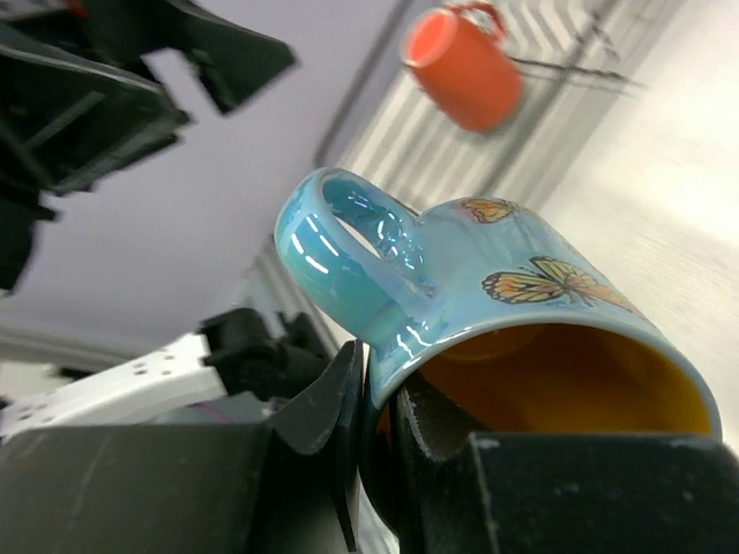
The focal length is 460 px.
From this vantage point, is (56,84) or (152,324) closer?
(56,84)

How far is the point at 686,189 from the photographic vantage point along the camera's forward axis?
0.337m

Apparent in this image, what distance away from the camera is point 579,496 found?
31 millimetres

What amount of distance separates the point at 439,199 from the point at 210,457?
1.676 feet

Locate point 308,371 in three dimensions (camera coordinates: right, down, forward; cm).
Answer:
(-8.2, 10.2, 53.2)

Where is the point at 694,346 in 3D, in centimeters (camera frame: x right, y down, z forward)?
(21.3, 4.2, 30.3)

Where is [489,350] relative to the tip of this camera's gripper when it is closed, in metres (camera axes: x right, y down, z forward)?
(0.042, 0.006, 0.017)

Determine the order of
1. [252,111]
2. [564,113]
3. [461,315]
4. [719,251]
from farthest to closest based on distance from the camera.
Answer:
[252,111] > [564,113] > [719,251] > [461,315]

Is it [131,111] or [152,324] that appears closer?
[131,111]

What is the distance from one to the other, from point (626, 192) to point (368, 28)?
453 mm

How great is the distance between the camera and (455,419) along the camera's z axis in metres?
0.085

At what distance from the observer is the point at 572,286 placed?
4.02 inches

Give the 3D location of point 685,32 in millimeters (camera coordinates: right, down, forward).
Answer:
(257, -210, 376)

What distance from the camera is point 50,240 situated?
61.5 cm

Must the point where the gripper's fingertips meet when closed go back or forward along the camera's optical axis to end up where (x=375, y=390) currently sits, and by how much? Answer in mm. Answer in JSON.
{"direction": "back", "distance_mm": 46}

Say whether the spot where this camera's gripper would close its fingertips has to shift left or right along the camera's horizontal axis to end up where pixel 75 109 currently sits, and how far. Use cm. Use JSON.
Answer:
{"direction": "left", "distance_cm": 13.3}

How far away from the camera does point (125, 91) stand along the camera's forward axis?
18.6 cm

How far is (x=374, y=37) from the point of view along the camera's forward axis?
65.3 centimetres

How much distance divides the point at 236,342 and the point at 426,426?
1.377 feet

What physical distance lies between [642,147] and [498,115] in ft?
0.463

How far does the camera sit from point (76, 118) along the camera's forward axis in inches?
7.91

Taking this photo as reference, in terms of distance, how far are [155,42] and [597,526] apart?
32.9 centimetres

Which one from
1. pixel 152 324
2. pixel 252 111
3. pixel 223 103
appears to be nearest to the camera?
pixel 223 103

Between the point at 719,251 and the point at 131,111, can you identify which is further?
the point at 719,251

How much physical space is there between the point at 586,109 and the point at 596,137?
3.8 centimetres

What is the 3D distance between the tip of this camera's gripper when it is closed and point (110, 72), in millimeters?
157

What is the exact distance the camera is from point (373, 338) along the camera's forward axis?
0.345 ft
